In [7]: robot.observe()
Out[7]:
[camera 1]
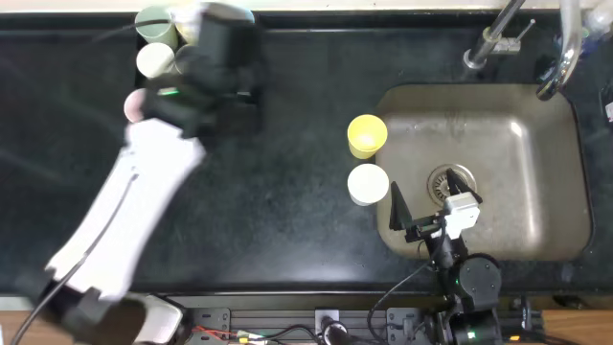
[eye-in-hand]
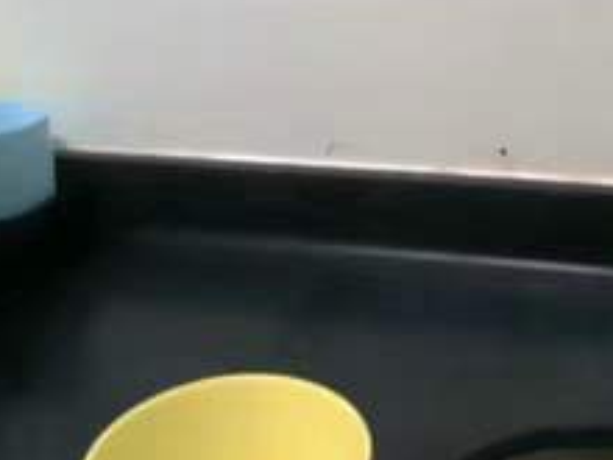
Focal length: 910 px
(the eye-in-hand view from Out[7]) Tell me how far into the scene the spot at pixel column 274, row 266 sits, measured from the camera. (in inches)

Around 21.1 inches.

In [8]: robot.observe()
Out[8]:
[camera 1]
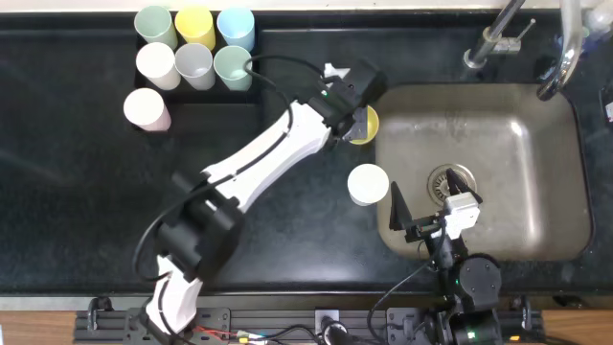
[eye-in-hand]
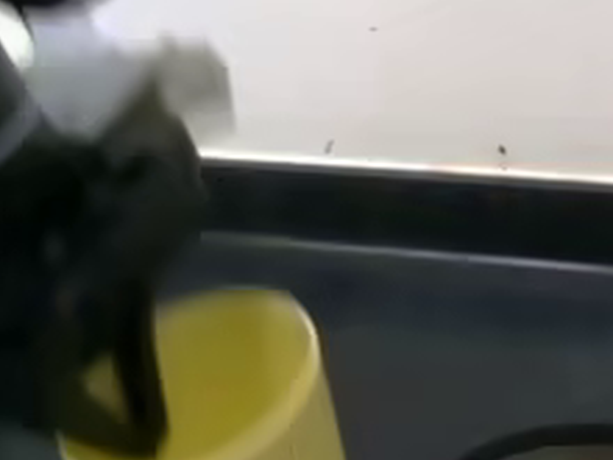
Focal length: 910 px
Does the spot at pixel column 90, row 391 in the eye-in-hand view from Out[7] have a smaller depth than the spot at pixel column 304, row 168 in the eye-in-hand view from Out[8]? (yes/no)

Yes.

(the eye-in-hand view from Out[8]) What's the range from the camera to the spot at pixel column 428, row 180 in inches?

Around 20.6 inches.

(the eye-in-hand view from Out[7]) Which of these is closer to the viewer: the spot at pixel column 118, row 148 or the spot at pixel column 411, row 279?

The spot at pixel column 411, row 279.

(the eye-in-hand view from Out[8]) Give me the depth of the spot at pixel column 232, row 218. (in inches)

Around 22.4 inches.

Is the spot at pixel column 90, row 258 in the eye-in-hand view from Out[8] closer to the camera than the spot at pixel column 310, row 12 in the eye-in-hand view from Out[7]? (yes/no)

Yes.

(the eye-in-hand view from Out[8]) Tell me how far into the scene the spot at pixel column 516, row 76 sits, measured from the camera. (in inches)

Around 19.7 inches.

